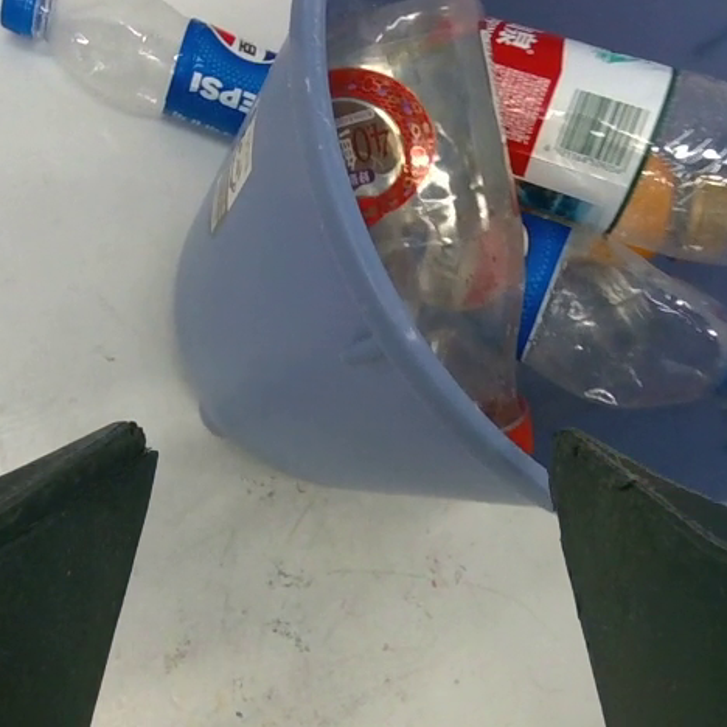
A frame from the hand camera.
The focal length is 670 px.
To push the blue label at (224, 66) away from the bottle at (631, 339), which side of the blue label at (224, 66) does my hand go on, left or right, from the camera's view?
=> right
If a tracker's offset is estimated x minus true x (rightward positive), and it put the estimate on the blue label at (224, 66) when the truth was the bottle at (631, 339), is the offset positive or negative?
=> negative
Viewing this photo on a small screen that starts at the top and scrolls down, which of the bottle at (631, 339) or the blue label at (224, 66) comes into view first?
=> the blue label
